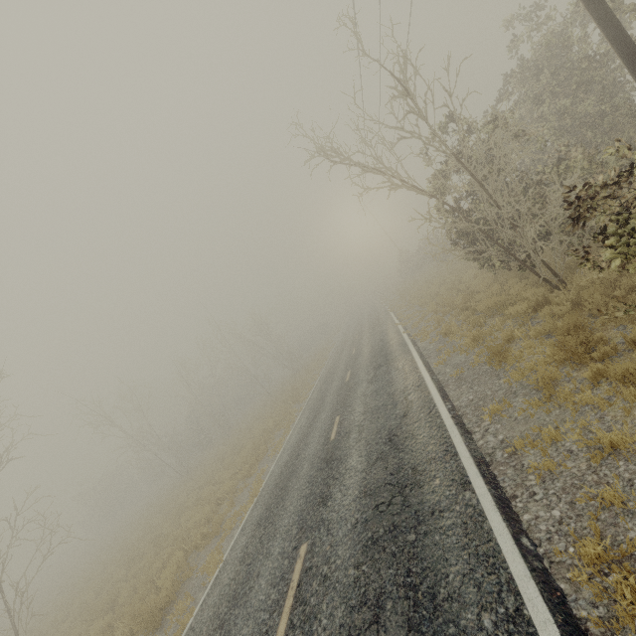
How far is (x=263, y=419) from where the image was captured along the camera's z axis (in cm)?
2517

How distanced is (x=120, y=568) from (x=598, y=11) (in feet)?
87.5

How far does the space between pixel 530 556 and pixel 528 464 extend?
4.77ft

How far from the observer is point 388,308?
3000 centimetres

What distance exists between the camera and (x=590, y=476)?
3.86 meters

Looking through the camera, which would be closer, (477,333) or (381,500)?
(381,500)

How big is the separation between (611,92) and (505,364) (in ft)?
33.0

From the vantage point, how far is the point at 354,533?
560 centimetres

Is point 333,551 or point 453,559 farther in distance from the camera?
point 333,551

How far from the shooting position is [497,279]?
42.7 feet

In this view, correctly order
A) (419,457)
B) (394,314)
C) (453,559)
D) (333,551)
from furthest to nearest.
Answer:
(394,314) → (419,457) → (333,551) → (453,559)

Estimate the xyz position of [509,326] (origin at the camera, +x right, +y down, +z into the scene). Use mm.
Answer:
(5104, 225, 8484)

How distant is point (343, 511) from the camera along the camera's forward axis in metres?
6.41

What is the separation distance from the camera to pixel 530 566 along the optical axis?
11.0 feet

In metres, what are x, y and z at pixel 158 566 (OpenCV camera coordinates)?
(-6.01, 9.38, 11.98)

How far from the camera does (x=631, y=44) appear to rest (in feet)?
19.8

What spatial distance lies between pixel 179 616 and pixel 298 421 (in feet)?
29.5

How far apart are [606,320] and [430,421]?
4.00 meters

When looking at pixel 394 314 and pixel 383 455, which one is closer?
pixel 383 455

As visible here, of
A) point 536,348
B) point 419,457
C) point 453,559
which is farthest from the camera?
point 536,348

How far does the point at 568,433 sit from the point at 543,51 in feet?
49.9

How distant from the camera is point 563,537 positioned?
3.47 meters
